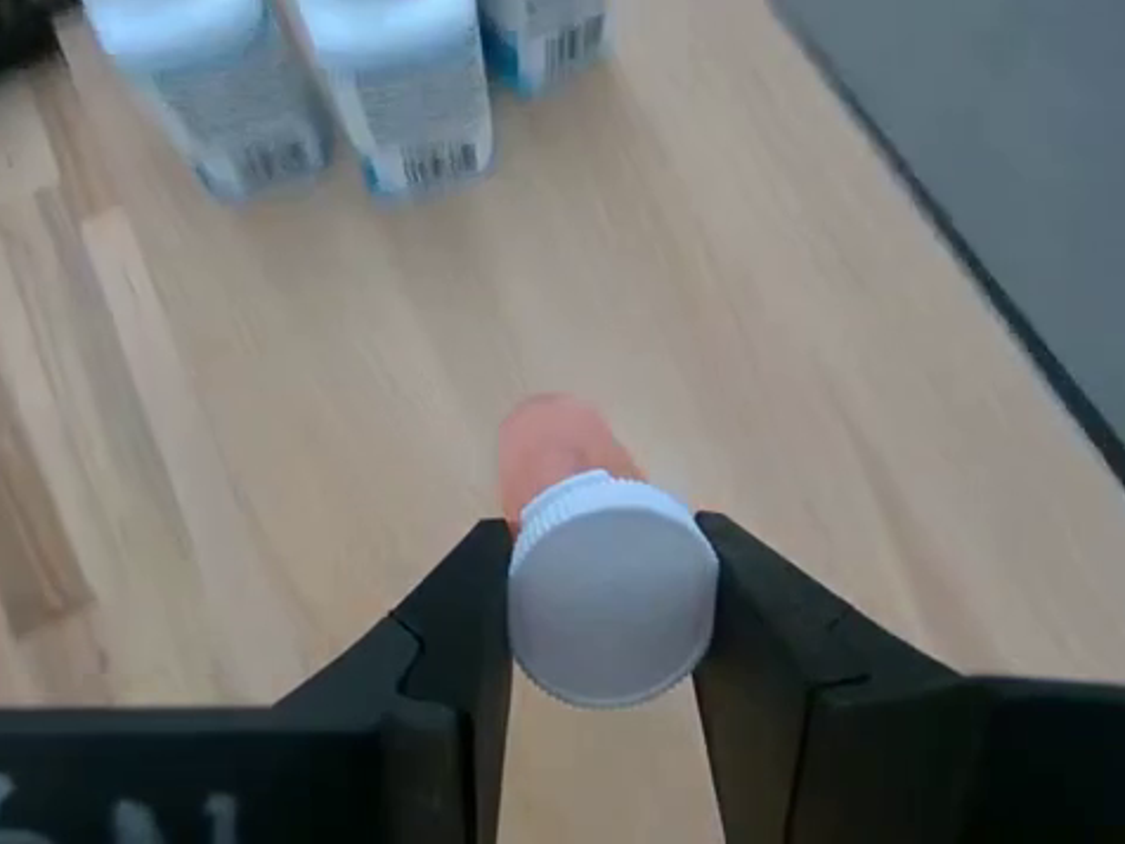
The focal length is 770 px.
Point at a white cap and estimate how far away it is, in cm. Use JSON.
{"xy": [618, 561], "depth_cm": 8.8}
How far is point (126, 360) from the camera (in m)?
0.369
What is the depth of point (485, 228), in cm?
21.0
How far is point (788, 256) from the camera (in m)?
0.202
